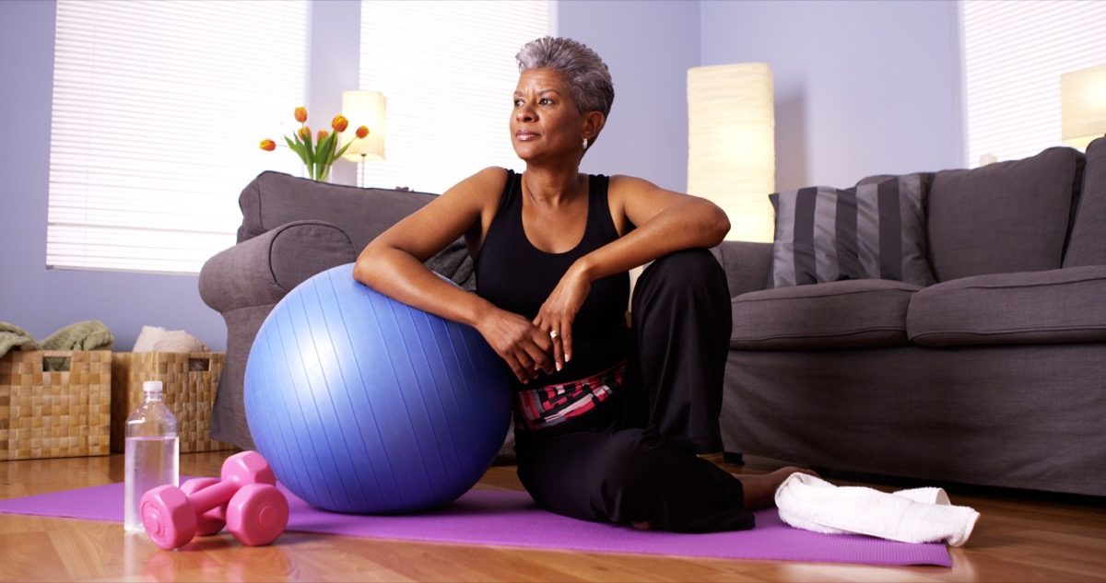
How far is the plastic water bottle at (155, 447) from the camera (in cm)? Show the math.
Edges: (145, 381), (143, 532)
True size ≈ 28.2 cm
Size in pixels = sqrt((145 - 143)^2 + (532 - 381)^2) = 151 px
Focal length ≈ 970 px
Depth = focal length * true size / size in pixels = 970 * 28.2 / 151 = 181.2 cm
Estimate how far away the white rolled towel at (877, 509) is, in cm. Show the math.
Edges: (774, 498), (978, 520)
True size ≈ 34.9 cm
Size in pixels = sqrt((978 - 774)^2 + (520 - 498)^2) = 205 px
Depth = focal length * true size / size in pixels = 970 * 34.9 / 205 = 165.1 cm
